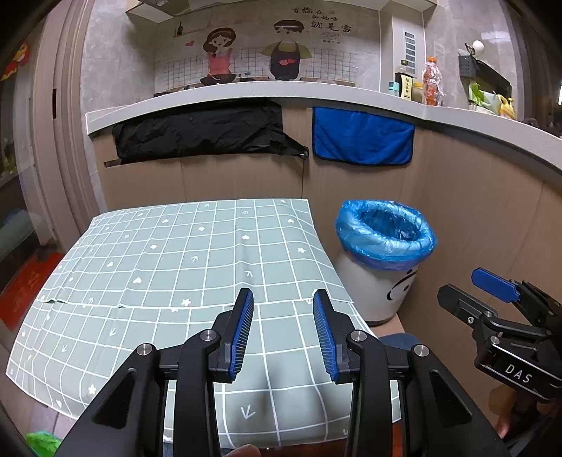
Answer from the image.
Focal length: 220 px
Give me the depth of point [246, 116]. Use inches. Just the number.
23.4
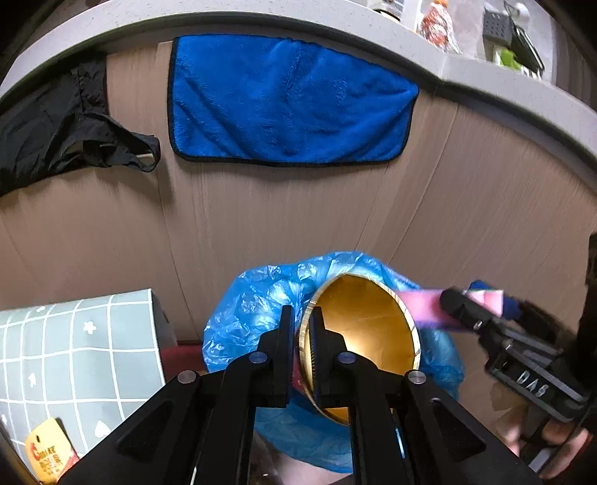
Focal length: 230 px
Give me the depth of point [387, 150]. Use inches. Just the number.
12.7
